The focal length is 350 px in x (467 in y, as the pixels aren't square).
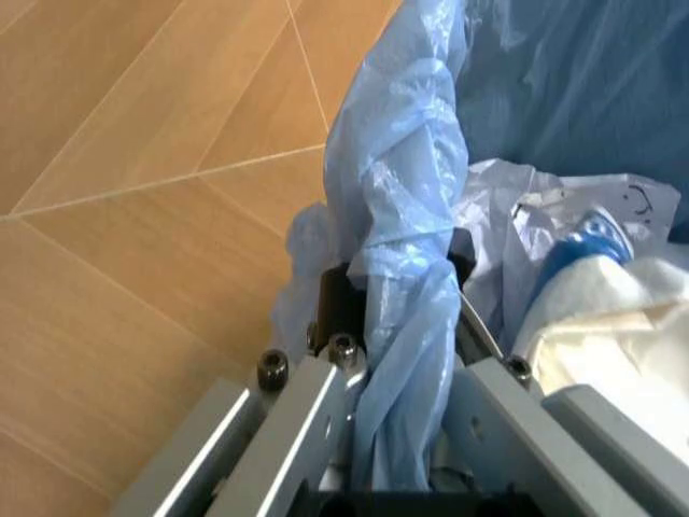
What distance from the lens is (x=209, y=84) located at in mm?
525

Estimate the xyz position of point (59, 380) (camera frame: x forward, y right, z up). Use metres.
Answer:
(0.374, -0.302, -0.095)

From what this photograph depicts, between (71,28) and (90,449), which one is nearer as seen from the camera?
(90,449)

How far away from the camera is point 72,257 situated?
41.1 cm

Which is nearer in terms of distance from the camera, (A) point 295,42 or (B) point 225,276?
(B) point 225,276

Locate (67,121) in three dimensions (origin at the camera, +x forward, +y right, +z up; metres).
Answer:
(0.455, -0.359, 0.137)

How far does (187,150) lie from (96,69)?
0.154 m

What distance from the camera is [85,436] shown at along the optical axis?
366 mm

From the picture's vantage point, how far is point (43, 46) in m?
0.476

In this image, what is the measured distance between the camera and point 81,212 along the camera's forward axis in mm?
428

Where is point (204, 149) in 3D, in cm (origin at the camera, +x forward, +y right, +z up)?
(49.3, -19.4, 11.8)

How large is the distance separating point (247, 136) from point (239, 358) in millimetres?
244

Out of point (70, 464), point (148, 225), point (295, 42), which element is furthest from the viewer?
point (295, 42)

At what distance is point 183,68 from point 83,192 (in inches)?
7.64

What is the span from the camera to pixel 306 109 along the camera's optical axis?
0.557 metres

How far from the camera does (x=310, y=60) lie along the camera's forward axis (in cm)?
58.8

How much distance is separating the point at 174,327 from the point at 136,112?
240 mm

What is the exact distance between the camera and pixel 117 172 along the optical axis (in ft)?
1.486

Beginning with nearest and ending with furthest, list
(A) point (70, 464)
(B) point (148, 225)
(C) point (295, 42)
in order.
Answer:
(A) point (70, 464), (B) point (148, 225), (C) point (295, 42)

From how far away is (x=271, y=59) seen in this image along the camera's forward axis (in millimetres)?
568

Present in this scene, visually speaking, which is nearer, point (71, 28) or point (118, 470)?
point (118, 470)

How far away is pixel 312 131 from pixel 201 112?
163mm

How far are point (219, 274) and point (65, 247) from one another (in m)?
0.176
